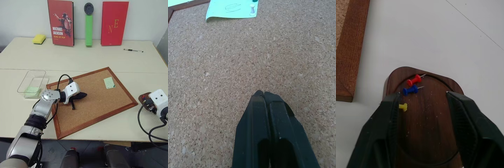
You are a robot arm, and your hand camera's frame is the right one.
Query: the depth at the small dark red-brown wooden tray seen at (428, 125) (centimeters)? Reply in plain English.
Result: The distance from the camera to the small dark red-brown wooden tray seen at (428, 125) is 11.5 centimeters.
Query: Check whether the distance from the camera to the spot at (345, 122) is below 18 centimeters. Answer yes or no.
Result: Yes
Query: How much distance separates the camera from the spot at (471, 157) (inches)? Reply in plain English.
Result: The spot at (471, 157) lies at roughly 2.5 inches from the camera.
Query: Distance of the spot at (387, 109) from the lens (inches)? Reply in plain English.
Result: The estimated depth of the spot at (387, 109) from the camera is 2.6 inches.
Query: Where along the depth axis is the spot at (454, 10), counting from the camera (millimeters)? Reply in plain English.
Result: Relative to the camera, the spot at (454, 10) sits at a depth of 255 millimeters.
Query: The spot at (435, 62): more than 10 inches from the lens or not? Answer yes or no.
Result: No
